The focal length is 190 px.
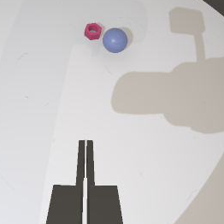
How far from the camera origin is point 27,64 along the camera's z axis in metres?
0.271

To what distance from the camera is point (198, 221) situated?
0.249 meters

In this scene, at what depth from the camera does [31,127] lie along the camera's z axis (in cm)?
24.6

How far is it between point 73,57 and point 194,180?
266mm

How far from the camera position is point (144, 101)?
28.8 centimetres

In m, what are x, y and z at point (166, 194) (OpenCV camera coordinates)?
(0.079, 0.117, 0.254)

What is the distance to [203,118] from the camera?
30.0cm

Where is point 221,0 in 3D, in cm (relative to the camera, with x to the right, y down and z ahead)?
(40.1, -37.1, 53.3)

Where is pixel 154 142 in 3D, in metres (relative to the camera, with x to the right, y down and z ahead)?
(0.061, 0.044, 0.272)

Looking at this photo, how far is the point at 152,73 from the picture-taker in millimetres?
306

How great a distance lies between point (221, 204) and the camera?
26.3 centimetres

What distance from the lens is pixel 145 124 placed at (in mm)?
278

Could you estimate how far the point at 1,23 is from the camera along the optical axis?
28.4cm
